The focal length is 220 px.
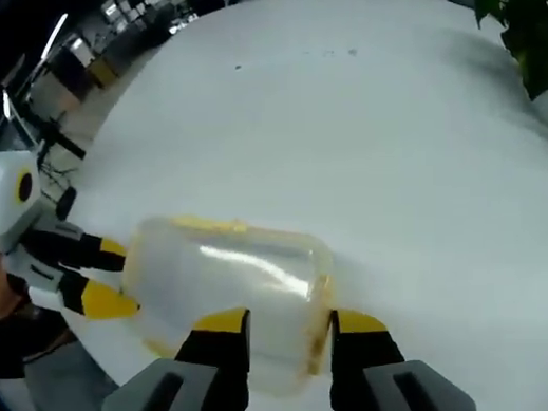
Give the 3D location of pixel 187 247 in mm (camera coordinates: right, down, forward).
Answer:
(-98, 47, 236)

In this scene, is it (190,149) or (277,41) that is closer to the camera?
(190,149)

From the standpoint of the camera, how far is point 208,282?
0.216m

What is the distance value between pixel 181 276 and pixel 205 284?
34 mm

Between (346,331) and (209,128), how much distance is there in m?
0.309

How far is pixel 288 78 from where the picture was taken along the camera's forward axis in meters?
0.307

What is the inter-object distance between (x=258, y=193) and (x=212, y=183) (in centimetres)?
6.5

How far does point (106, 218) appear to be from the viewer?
0.319 m

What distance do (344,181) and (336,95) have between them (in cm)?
13.2

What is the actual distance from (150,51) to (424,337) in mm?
4635

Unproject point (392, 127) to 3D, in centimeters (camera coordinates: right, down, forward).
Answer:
(13.7, -9.2, 22.4)

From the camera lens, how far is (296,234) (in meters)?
0.211

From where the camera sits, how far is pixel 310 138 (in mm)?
249

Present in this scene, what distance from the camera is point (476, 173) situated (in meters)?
0.172

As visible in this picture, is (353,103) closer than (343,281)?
No

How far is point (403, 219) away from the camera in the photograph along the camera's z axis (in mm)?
185

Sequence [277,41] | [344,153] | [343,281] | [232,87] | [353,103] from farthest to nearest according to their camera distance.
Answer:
1. [277,41]
2. [232,87]
3. [353,103]
4. [344,153]
5. [343,281]

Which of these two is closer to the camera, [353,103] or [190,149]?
[353,103]

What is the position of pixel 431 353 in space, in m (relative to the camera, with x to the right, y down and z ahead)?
(0.138, 0.133, 0.129)

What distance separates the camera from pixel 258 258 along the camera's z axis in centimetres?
21.1

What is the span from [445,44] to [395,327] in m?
0.501

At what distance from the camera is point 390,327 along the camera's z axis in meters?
0.154

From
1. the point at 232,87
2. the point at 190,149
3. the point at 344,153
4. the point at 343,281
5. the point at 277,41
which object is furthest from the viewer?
the point at 277,41
